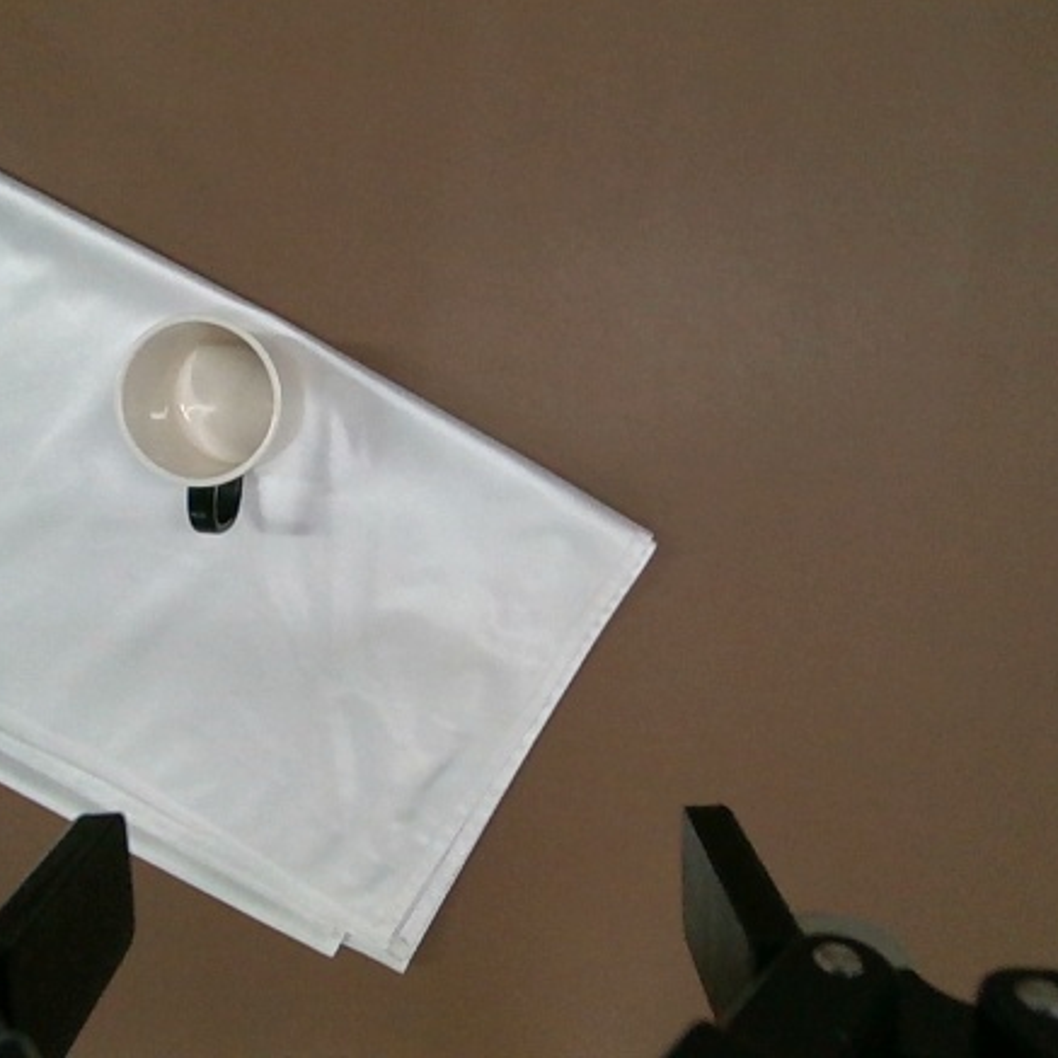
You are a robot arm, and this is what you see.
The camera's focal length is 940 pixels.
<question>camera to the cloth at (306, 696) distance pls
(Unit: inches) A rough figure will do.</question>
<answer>Somewhere near 24 in.</answer>
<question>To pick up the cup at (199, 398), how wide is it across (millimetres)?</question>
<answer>Close to 99 mm.</answer>
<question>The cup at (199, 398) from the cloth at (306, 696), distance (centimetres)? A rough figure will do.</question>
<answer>Roughly 20 cm in a straight line.</answer>
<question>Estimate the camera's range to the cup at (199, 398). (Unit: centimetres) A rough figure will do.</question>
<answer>Depth: 60 cm.</answer>
